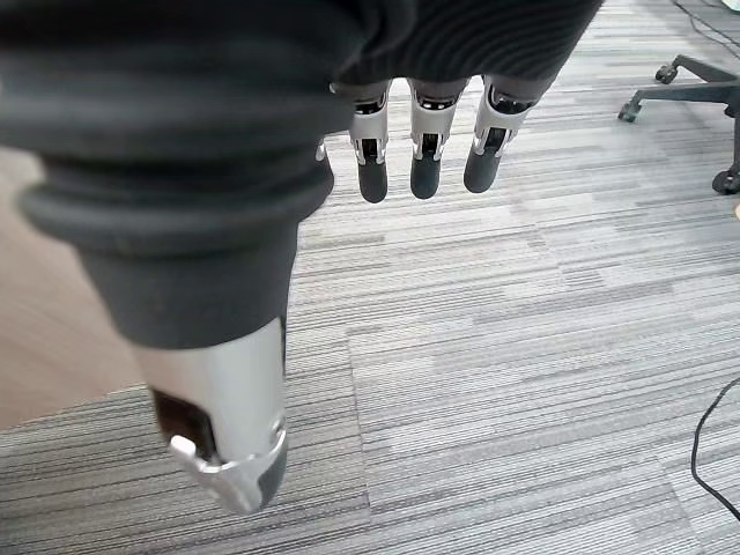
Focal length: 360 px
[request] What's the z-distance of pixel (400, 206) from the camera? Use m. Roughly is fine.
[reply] about 0.73m
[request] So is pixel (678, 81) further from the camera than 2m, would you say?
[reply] no
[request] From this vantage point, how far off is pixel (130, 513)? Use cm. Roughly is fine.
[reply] about 45cm
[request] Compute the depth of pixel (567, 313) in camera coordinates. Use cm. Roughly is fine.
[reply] about 61cm
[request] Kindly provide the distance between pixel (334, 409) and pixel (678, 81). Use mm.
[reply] about 1201mm
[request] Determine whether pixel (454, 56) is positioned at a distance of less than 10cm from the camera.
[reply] yes
